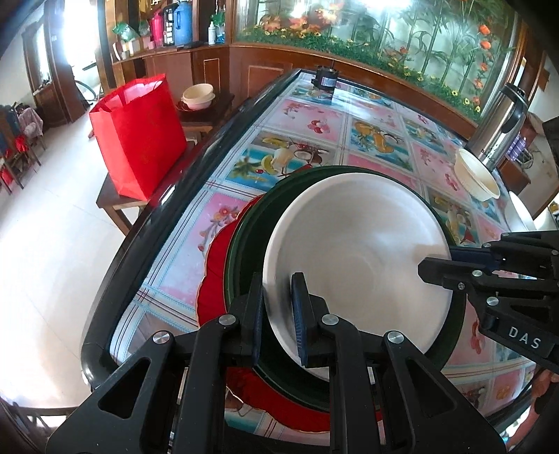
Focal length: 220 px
> At what distance from the camera does point (175, 306) appear?
16.0 cm.
> Order point (180, 227) and point (256, 85) by distance to the camera: which is closest?
Point (180, 227).
> What's the spatial distance between point (392, 164) and point (175, 306)?
35.5 cm.
